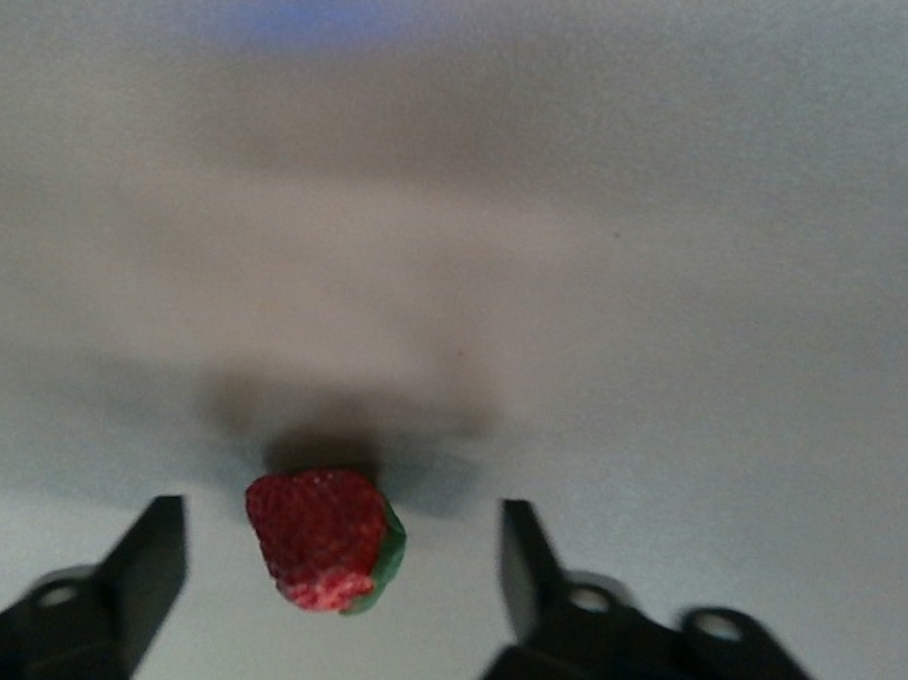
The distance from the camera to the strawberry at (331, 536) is 13.9 centimeters.
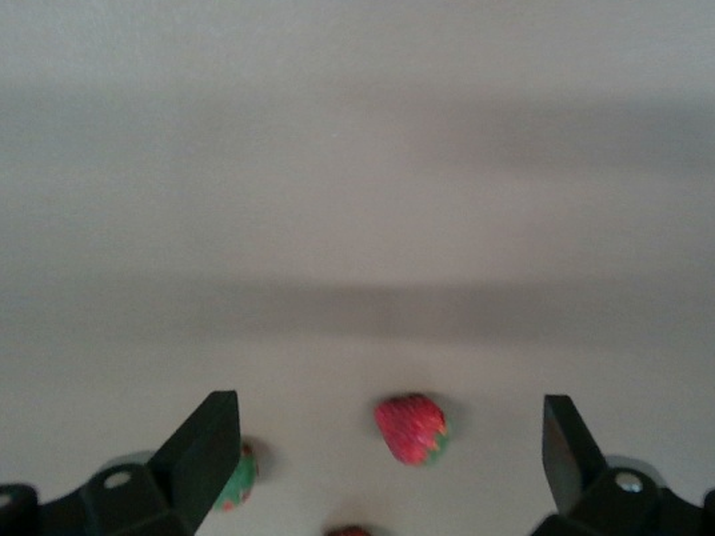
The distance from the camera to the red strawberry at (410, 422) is 25.2 centimeters.
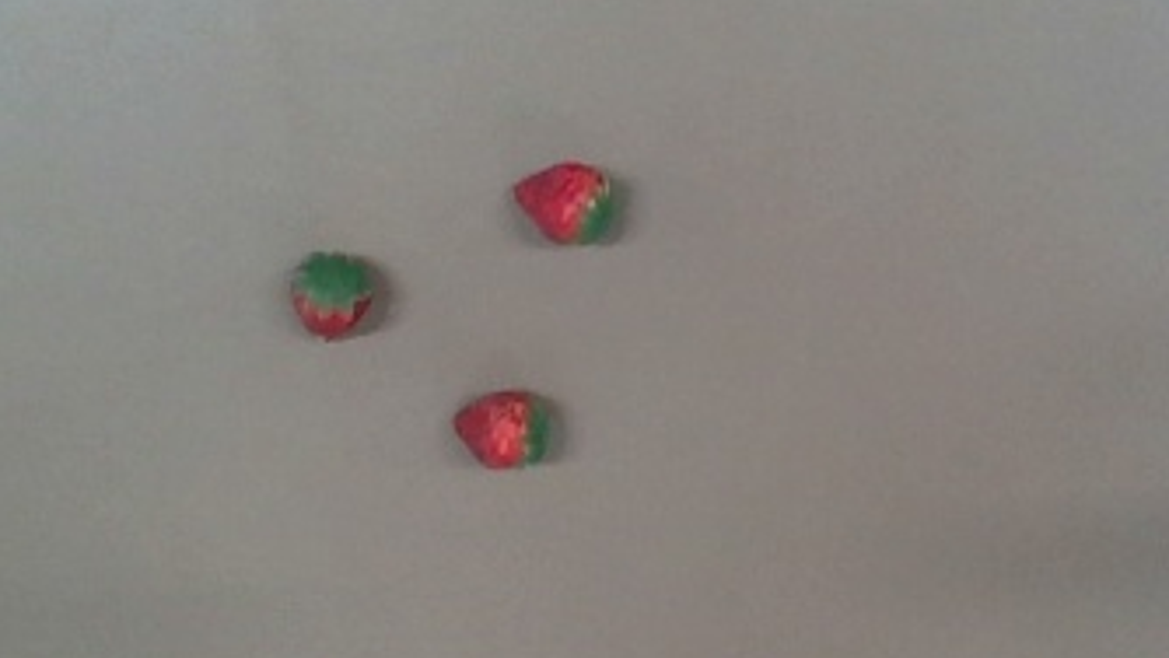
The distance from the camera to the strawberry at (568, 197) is 51.8 centimeters.
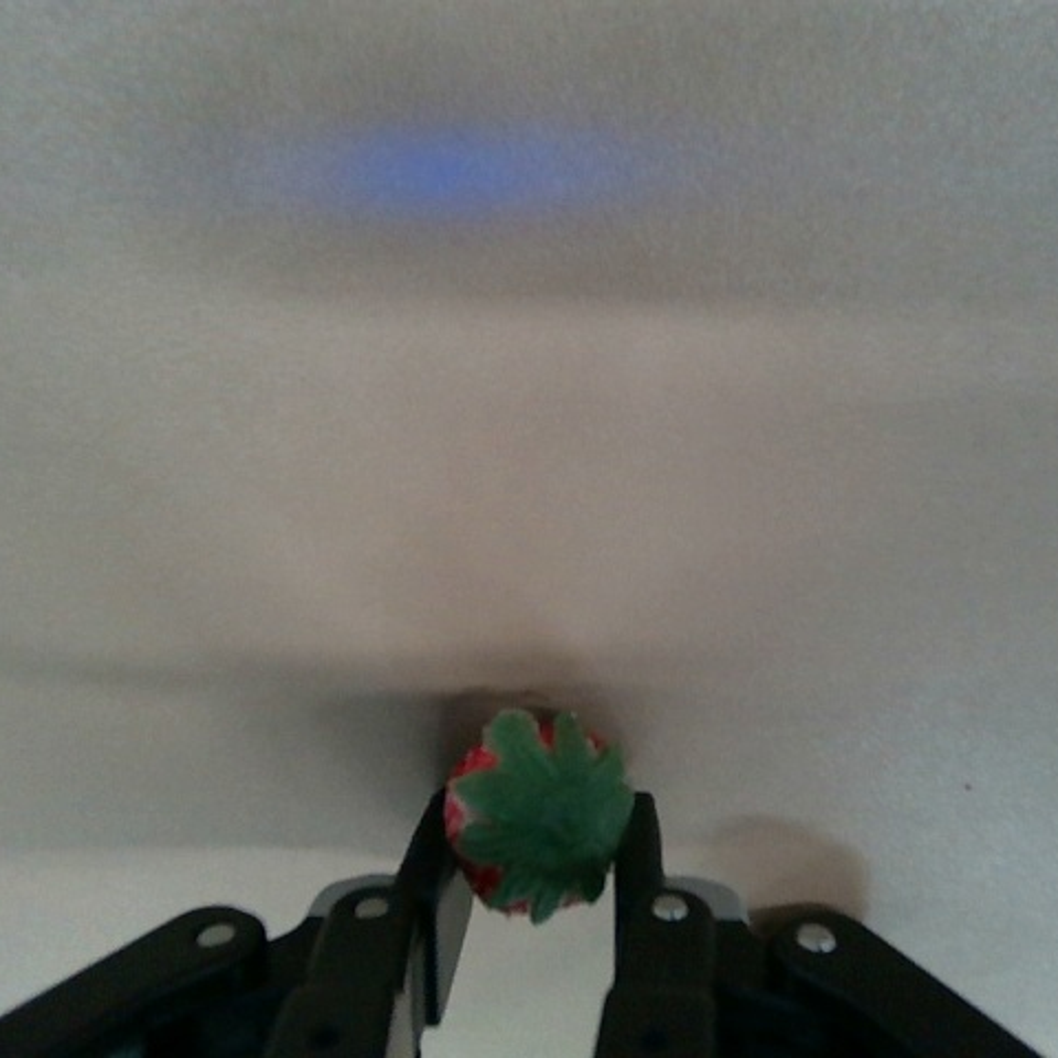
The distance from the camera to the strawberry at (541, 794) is 13.2 centimeters.
